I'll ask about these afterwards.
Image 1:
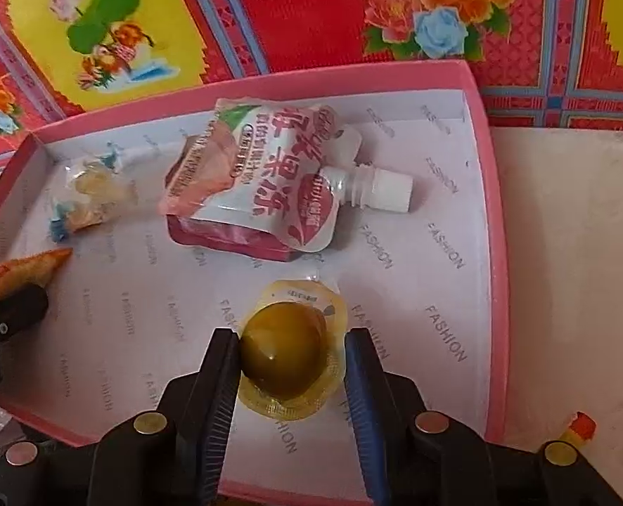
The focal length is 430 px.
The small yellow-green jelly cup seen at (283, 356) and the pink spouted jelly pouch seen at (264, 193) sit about seven centimetres from each other.
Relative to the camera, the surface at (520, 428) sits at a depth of twelve centimetres.
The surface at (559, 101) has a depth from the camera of eighteen centimetres.
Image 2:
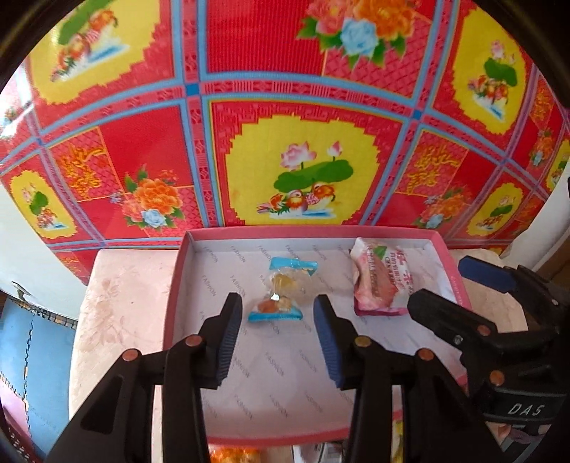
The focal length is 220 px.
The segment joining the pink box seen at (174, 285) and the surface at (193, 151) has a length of ten centimetres.
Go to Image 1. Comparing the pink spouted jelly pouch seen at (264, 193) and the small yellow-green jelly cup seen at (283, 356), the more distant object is the pink spouted jelly pouch.
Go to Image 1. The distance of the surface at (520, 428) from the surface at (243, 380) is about nine centimetres.
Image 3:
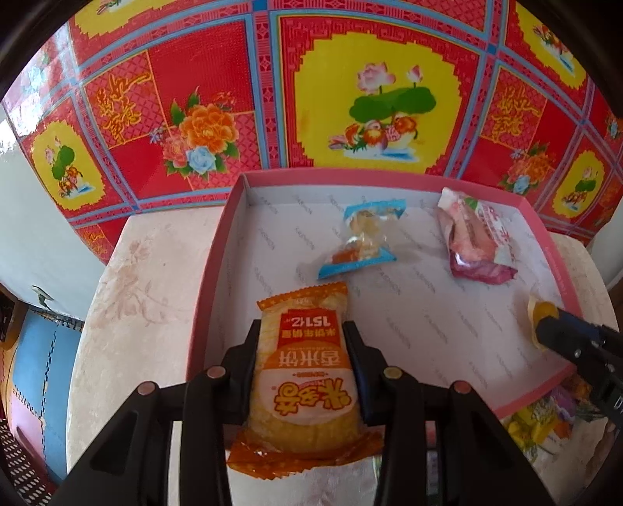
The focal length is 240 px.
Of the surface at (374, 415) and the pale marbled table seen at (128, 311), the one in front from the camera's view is the surface at (374, 415).
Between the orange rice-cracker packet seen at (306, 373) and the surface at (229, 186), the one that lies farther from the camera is the surface at (229, 186).
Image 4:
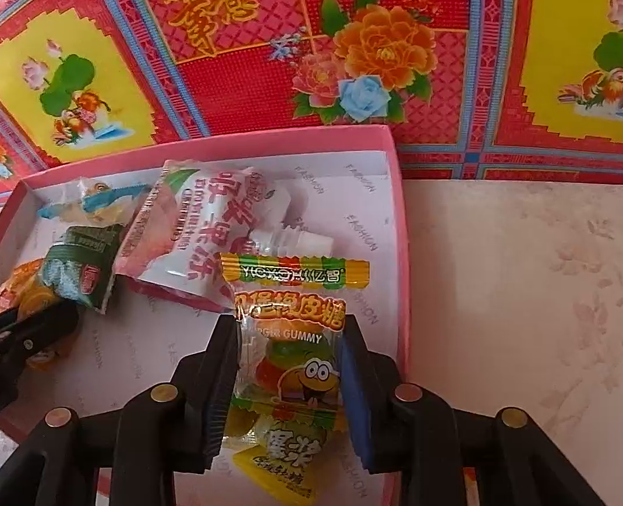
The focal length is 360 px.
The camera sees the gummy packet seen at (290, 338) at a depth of eleven centimetres.
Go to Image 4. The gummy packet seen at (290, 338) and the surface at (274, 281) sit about two centimetres from each other.
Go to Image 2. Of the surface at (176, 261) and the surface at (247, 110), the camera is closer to the surface at (247, 110).
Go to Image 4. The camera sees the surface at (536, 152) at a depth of sixteen centimetres.
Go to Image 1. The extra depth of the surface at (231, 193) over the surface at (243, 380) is four centimetres.
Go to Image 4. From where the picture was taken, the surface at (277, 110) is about sixteen centimetres away.
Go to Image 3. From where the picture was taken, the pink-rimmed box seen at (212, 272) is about twelve centimetres away.
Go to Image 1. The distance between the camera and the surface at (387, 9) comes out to sixteen centimetres.
